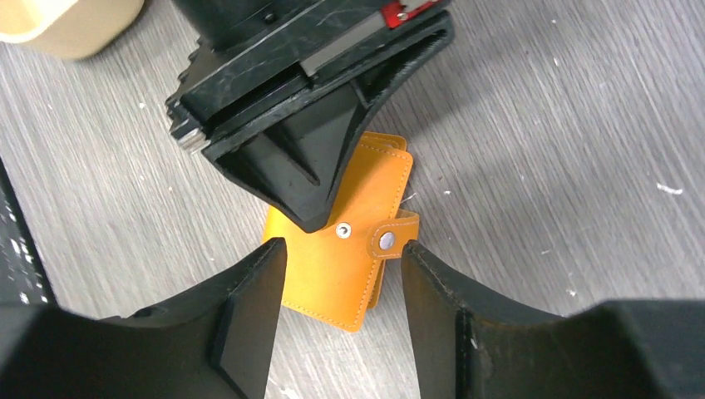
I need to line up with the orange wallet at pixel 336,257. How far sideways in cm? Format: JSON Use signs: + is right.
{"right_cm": -0.3}
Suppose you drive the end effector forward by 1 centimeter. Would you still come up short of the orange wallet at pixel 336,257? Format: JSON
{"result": true}
